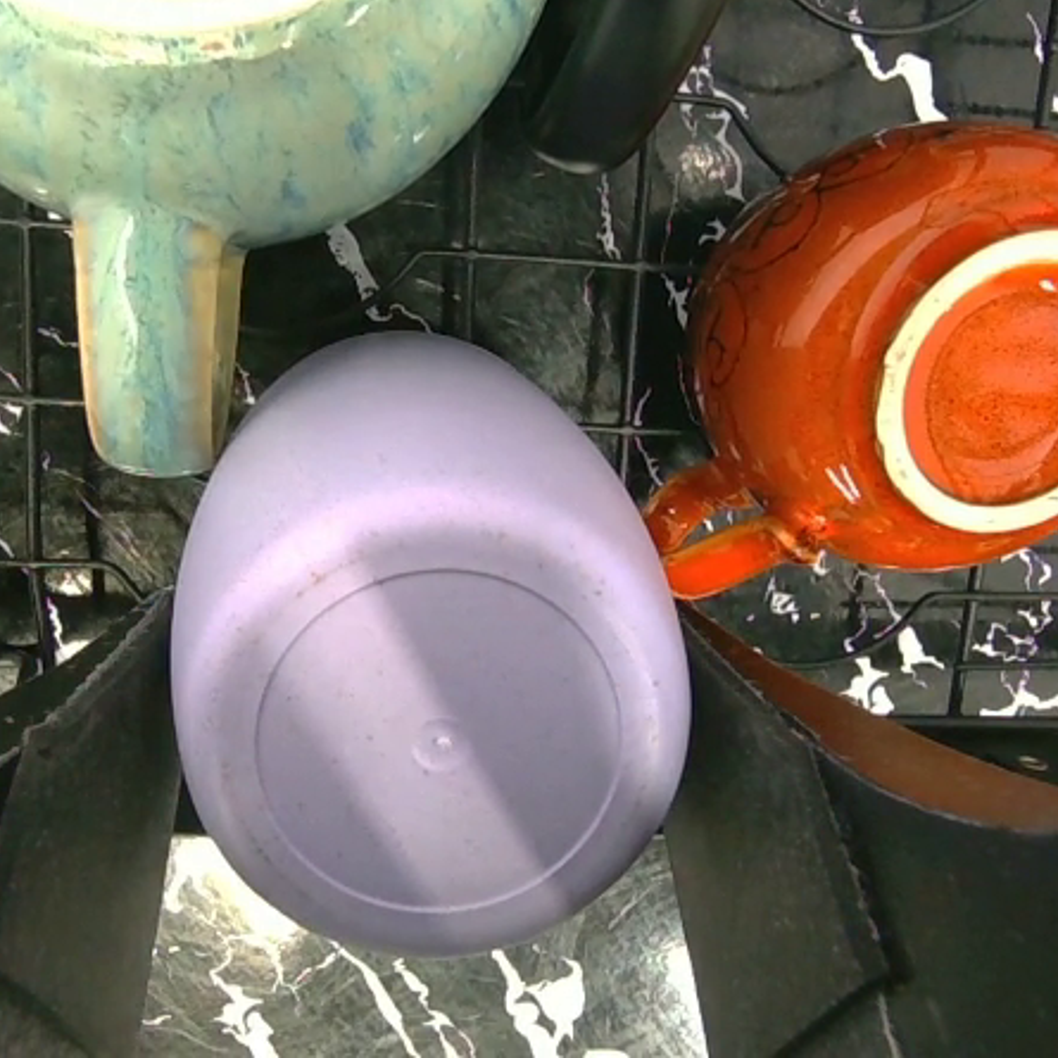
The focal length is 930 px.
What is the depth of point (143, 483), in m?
0.22
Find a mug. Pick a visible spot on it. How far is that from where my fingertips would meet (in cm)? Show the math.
Where the fingertips would meet: at (419, 619), depth: about 14.9 cm
Mug: at (935, 322), depth: about 14.5 cm
Forward = object depth - fingertip depth = 14.5 - 14.9 = -0.4 cm
Right of the fingertips: about 8.1 cm
Down from the fingertips: about -4.7 cm
Straight-line distance = sqrt(forward^2 + right^2 + down^2) = sqrt((-0.4)^2 + 8.1^2 + (-4.7)^2) = 9.4 cm
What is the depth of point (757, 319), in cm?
16.3
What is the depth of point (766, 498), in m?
0.17
